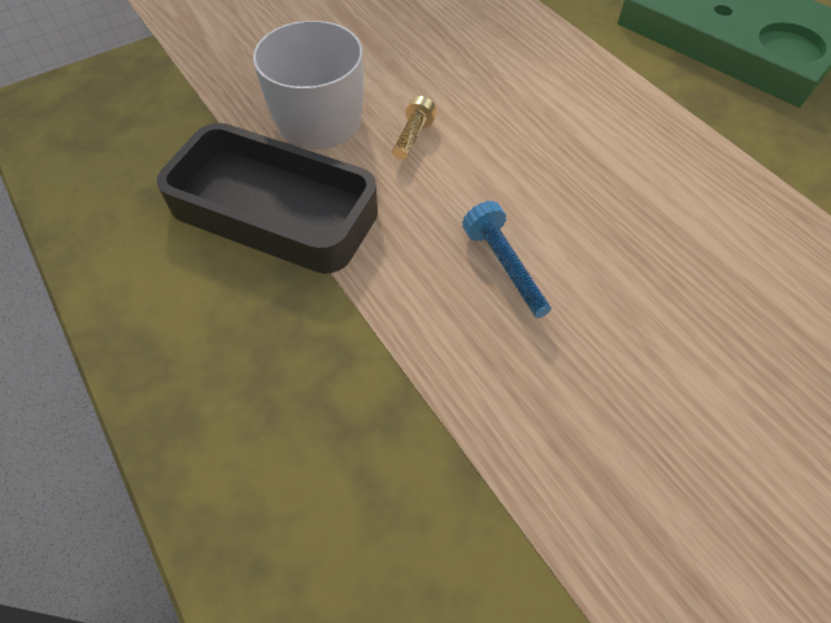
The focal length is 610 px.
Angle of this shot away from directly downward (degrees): 32
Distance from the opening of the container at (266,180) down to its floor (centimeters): 1.4
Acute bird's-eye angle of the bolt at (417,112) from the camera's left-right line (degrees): 70
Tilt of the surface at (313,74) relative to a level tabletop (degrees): 82
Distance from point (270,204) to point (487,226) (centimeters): 10.1
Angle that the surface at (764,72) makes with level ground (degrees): 90
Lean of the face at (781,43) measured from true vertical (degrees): 90
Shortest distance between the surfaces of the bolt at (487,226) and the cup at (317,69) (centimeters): 8.1
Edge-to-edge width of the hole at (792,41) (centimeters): 3.5
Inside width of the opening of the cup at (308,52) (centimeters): 4.9
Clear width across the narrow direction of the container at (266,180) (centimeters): 4.0
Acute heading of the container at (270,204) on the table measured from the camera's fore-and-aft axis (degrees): 67
